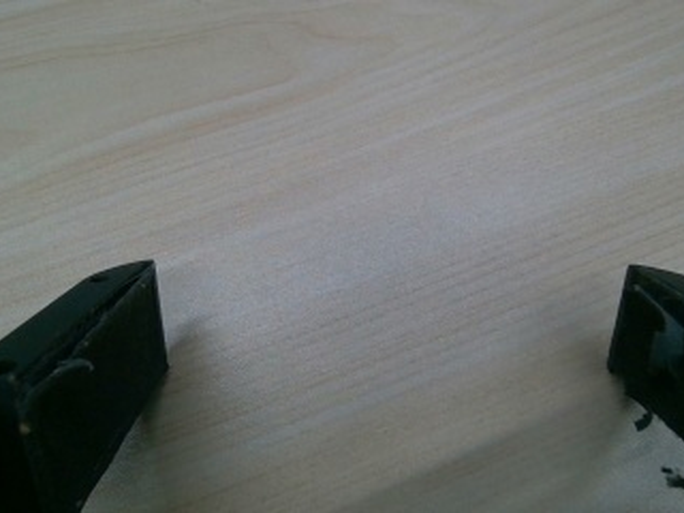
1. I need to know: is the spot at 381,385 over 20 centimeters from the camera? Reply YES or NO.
NO
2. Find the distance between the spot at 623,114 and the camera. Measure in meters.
around 0.125 meters
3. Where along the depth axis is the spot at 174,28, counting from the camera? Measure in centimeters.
around 14.4 centimeters
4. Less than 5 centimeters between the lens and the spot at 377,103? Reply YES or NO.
NO
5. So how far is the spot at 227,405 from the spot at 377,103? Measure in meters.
around 0.087 meters
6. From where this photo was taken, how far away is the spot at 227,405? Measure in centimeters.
around 9.7 centimeters
